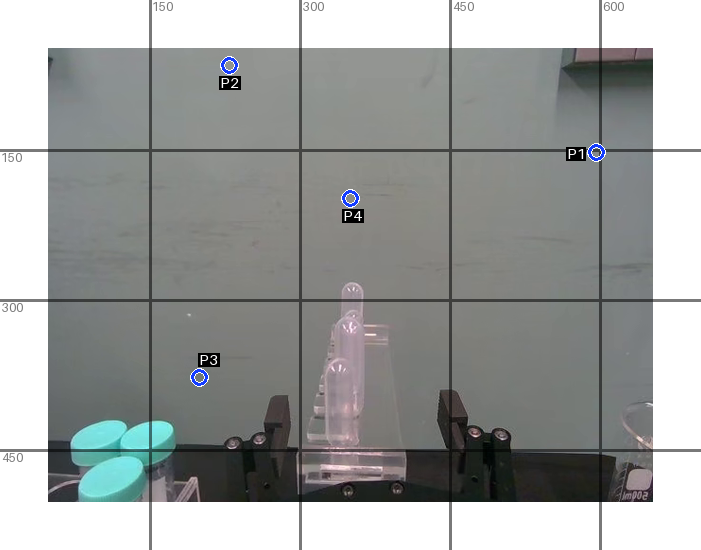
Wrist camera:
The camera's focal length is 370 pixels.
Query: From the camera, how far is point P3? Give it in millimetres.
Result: 715 millimeters
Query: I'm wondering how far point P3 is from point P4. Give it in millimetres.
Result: 447 millimeters
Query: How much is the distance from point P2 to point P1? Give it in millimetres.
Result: 600 millimeters
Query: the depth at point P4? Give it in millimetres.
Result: 609 millimeters
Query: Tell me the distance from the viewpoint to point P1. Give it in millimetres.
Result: 598 millimeters
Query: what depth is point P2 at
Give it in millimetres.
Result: 573 millimeters
